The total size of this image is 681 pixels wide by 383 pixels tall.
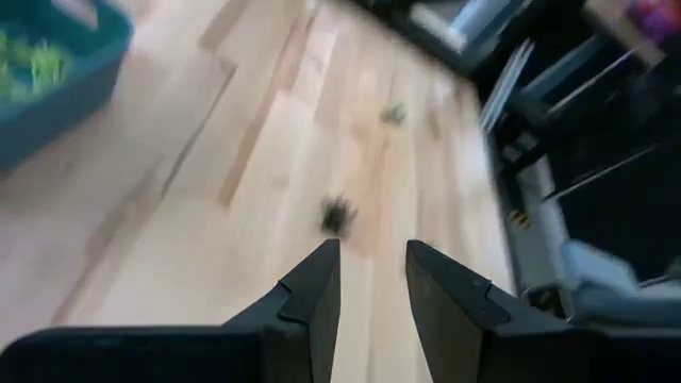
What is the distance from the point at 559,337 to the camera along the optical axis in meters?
0.043

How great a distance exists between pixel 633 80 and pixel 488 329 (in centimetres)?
78.0

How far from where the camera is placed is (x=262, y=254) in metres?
0.251

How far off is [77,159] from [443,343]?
0.802 feet

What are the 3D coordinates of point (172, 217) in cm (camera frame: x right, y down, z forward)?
(-11.5, 1.5, 23.0)

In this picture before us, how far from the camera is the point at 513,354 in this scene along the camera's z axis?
2.04 inches

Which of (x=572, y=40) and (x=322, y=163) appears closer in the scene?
(x=322, y=163)

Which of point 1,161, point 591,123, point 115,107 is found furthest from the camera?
point 591,123

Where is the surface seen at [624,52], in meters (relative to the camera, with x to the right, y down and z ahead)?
(1.559, -0.789, 1.895)

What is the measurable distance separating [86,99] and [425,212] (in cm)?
30.5

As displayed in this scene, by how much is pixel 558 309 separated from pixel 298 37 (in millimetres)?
409

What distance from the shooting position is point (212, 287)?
22.1 centimetres

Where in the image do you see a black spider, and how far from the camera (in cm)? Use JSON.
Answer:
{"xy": [336, 216], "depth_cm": 30.4}

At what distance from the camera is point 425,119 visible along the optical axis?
0.474 meters

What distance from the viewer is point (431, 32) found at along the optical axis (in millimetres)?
590

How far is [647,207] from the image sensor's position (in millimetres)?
2117

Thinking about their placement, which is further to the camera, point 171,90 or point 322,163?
point 322,163

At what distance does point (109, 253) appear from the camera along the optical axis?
200 mm
